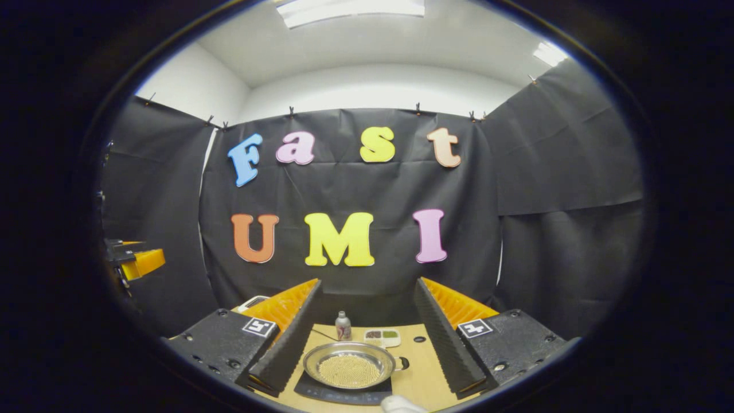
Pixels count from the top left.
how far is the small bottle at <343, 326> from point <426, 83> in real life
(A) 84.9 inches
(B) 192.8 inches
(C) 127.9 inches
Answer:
A
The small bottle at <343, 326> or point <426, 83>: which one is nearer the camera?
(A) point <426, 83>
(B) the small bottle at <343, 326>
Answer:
B
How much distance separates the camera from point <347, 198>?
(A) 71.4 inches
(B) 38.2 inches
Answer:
B
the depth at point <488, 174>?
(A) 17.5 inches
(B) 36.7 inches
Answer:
B
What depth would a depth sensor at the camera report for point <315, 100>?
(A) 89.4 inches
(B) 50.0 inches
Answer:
B
